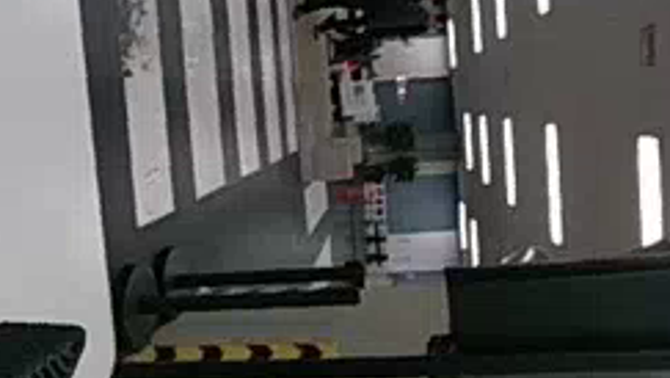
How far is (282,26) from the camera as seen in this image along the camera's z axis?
5911 mm

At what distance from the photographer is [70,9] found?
0.57m

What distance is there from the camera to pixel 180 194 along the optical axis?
2933 mm

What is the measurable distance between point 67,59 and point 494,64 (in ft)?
29.57

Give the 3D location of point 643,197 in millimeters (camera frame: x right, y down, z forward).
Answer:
(2029, 47, 4046)

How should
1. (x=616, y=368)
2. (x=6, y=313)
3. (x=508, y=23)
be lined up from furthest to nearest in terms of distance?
(x=508, y=23), (x=616, y=368), (x=6, y=313)

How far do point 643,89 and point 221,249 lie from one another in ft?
9.55

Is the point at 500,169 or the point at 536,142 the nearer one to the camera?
the point at 536,142

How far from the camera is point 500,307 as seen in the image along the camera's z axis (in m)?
1.51

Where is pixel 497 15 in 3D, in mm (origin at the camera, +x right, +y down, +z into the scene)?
(2325, -2502, 8526)

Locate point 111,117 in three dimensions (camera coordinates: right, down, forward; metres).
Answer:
(-0.857, -0.275, 2.241)

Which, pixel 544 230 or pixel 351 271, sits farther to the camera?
pixel 544 230

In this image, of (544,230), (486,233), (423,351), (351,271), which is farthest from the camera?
(486,233)

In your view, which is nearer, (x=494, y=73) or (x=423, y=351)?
(x=423, y=351)

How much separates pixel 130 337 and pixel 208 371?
926 mm

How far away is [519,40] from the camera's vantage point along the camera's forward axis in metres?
7.43

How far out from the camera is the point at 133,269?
2.32 meters

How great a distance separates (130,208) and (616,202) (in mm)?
3718

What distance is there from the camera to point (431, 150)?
14814 millimetres

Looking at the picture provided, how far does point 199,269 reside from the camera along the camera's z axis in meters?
3.19

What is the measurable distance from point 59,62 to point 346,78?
8.78m

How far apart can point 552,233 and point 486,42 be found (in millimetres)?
4140

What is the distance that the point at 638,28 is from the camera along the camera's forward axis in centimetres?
394.3
